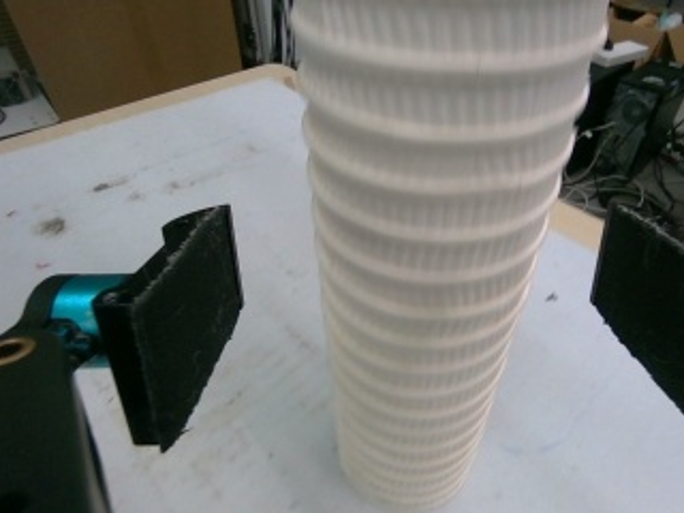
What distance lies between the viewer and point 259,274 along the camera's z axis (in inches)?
15.26

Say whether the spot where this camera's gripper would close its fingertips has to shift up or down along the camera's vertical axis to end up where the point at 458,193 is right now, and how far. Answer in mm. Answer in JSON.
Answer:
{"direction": "up", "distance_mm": 22}

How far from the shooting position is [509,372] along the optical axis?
30.6 cm

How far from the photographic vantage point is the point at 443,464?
21.0 centimetres

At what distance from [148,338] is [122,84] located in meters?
2.064

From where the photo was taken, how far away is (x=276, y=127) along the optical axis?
58.2cm

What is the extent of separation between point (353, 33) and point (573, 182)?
1.724m

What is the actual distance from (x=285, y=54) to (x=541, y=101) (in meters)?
1.382

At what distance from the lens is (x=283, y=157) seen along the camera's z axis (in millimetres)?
526

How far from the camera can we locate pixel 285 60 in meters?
1.370

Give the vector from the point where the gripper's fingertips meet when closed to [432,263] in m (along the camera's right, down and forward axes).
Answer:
(0.007, -0.004, 0.014)

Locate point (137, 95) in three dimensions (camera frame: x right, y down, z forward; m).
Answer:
(-0.802, -0.639, 1.900)

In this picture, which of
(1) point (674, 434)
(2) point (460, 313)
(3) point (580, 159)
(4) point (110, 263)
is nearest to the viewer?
(2) point (460, 313)

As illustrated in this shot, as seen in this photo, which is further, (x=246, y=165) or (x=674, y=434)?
(x=246, y=165)

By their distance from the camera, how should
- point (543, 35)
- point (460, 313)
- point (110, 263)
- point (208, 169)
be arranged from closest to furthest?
point (543, 35) → point (460, 313) → point (110, 263) → point (208, 169)

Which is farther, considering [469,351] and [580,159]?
[580,159]

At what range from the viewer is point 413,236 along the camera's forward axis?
0.120 metres

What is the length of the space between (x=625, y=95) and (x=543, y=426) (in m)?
1.557

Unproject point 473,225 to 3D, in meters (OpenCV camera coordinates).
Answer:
(0.034, -0.008, 0.117)

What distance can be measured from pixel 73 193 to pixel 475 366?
0.462 m

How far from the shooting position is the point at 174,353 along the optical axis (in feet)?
0.269

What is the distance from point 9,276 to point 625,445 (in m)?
0.469

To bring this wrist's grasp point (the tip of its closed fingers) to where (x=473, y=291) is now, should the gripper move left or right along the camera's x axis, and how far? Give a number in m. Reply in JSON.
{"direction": "right", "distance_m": 0.020}

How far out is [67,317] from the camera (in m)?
0.080

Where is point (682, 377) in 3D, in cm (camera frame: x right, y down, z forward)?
(6.0, 2.1, 7.7)

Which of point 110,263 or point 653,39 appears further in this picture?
point 653,39

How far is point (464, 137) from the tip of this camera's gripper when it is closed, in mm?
36
